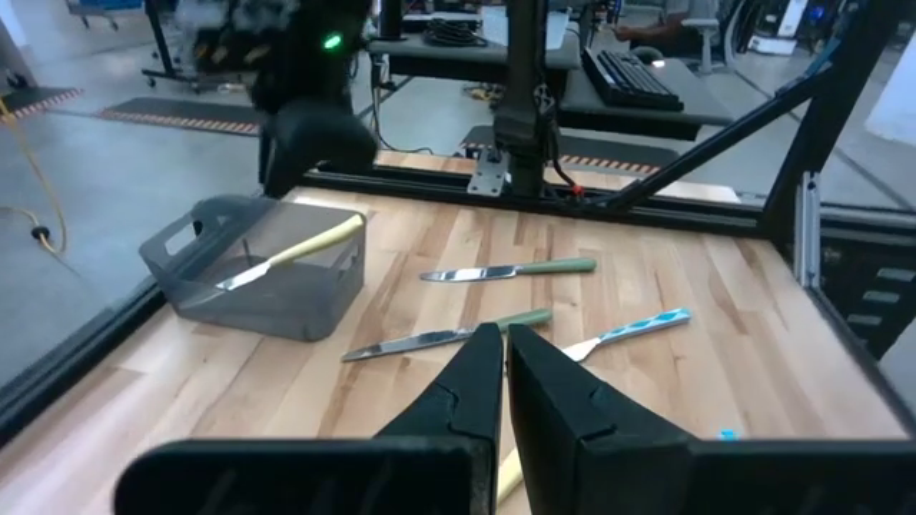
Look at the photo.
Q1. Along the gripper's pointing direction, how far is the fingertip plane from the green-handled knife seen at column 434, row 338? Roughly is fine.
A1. 32cm

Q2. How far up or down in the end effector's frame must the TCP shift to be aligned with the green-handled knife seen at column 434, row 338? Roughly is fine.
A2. down 18cm

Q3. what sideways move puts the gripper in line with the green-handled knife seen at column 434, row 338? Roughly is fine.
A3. left 4cm

